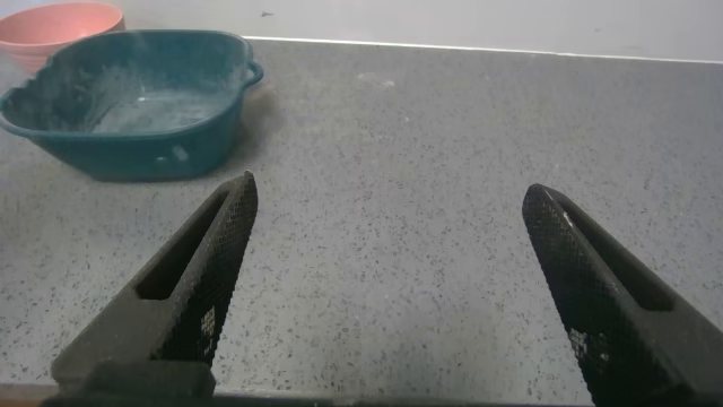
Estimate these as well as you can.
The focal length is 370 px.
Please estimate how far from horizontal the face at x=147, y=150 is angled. About 70 deg.
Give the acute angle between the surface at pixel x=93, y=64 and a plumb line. About 21 deg.
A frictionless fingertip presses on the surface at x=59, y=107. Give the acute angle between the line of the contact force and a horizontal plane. About 12 deg.
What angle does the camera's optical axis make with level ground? About 45 deg.
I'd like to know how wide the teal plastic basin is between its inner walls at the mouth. About 20.6 centimetres.
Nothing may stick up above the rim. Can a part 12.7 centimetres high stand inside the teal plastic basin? No.
